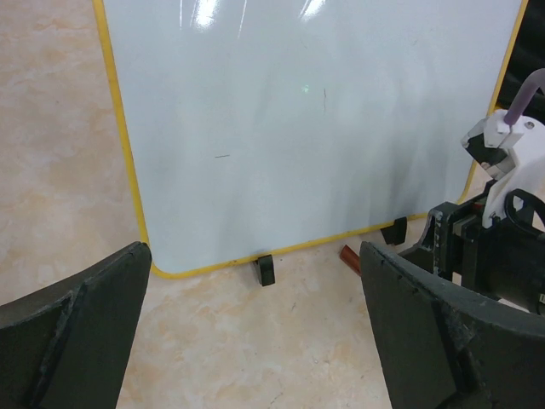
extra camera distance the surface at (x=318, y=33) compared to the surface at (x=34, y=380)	19.5 cm
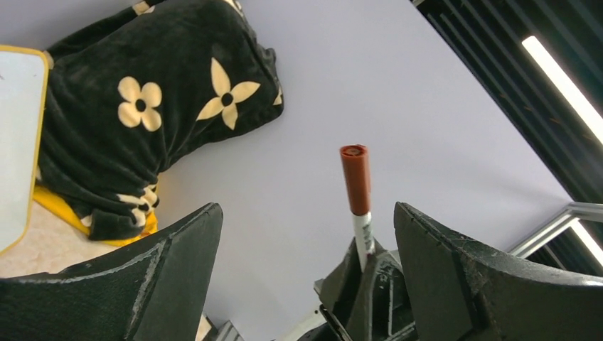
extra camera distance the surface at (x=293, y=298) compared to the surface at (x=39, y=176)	28.0 cm
